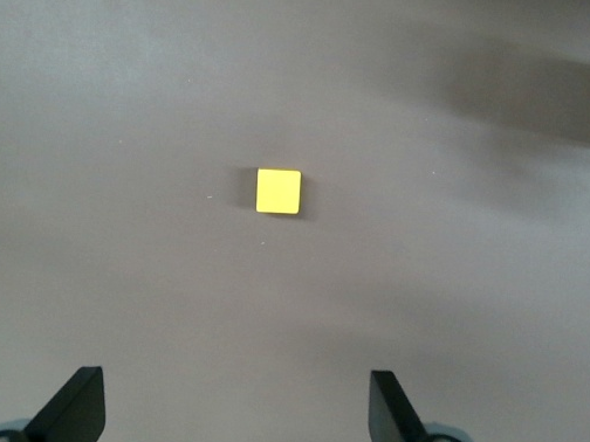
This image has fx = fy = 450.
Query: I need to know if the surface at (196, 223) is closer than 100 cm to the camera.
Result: yes
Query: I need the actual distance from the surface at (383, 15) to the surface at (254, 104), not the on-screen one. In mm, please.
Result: The direct distance between the surface at (383, 15) and the surface at (254, 104) works out to 187 mm.
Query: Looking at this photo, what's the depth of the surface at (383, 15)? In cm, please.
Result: Relative to the camera, the surface at (383, 15) sits at a depth of 54.4 cm.
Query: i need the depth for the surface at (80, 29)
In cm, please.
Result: From the viewpoint of this photo, the surface at (80, 29) is 53.0 cm away.
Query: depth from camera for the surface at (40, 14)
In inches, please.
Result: From the lens, the surface at (40, 14) is about 20.6 in away.
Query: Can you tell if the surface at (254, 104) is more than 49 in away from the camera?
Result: no
